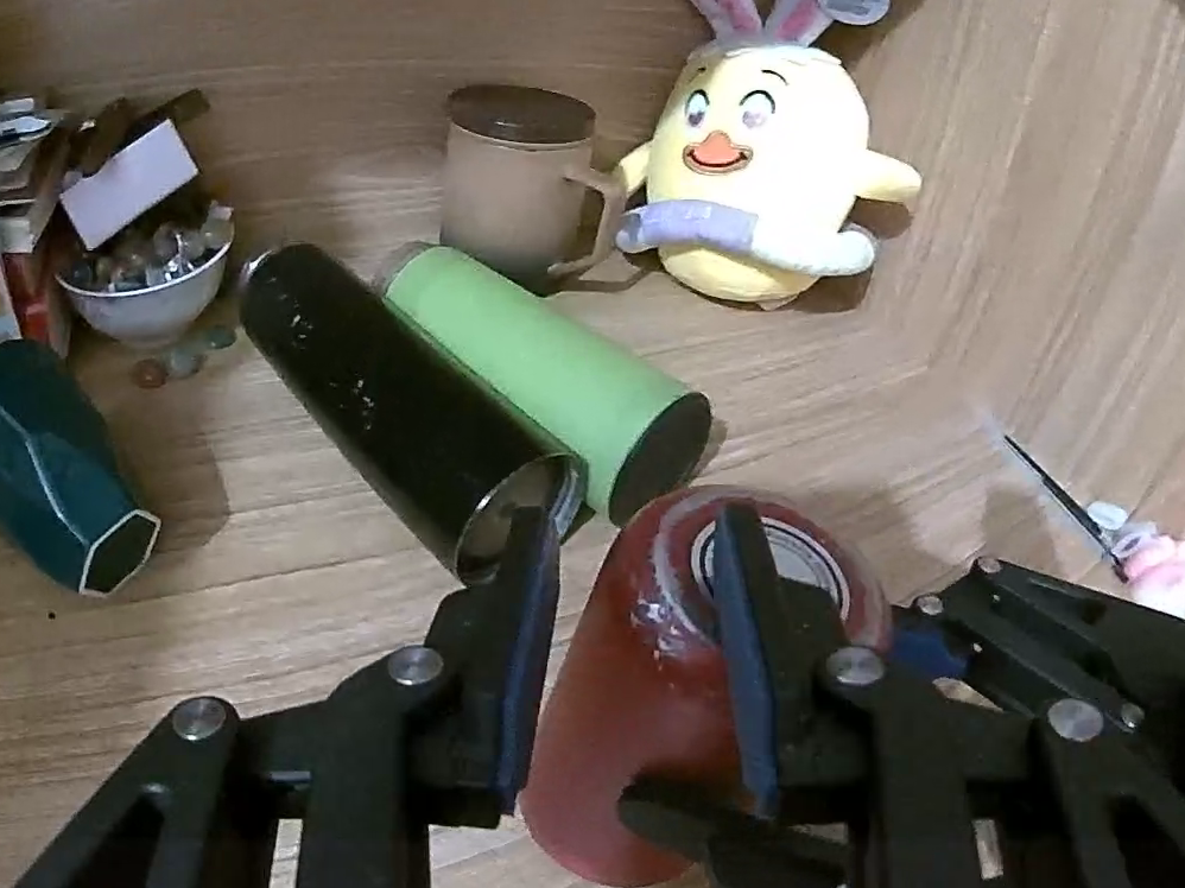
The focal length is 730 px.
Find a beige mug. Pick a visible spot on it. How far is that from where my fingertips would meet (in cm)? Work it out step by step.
Where the fingertips would meet: at (640, 538), depth ≈ 13.1 cm
Beige mug: at (519, 190), depth ≈ 40.9 cm
Forward = object depth - fingertip depth = 40.9 - 13.1 = 27.8 cm
Right of the fingertips ≈ -7.0 cm
Down from the fingertips ≈ -12.5 cm
Straight-line distance = sqrt(forward^2 + right^2 + down^2) = sqrt(27.8^2 + (-7.0)^2 + (-12.5)^2) = 31.3 cm
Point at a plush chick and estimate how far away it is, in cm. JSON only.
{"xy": [762, 184], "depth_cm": 43.1}
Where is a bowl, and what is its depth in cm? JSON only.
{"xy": [145, 302], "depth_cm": 30.3}
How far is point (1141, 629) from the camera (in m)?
0.153
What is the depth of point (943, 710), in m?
0.068
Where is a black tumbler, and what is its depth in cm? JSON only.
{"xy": [394, 410], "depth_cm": 26.8}
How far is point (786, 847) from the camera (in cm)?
11.0
